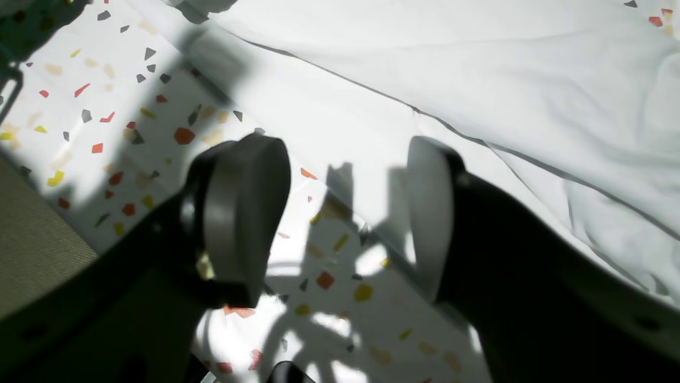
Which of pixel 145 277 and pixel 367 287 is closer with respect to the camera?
pixel 145 277

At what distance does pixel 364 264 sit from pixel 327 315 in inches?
1.55

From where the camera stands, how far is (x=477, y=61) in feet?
0.90

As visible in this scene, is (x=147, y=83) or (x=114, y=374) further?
(x=147, y=83)

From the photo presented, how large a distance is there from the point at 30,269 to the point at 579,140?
4.112 feet

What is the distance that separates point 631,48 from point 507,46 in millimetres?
86

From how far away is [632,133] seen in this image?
10.41 inches

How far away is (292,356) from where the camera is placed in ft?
0.80

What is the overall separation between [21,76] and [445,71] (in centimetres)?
32.7

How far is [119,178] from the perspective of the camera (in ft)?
0.94

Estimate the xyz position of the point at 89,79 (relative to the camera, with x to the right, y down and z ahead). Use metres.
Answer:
(-0.194, -0.086, 0.297)

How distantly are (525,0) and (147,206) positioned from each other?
1.023 feet

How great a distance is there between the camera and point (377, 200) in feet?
0.86

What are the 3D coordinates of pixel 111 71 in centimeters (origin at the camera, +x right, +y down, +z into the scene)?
(-17.7, -9.3, 29.7)

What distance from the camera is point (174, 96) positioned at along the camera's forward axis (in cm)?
29.2

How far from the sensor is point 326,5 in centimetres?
28.1

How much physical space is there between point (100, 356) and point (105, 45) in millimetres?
314

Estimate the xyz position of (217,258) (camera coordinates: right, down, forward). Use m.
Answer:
(-0.025, 0.014, 0.081)

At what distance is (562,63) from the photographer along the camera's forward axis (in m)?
0.28

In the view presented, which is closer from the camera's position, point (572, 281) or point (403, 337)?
point (572, 281)

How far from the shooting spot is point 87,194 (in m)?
0.28
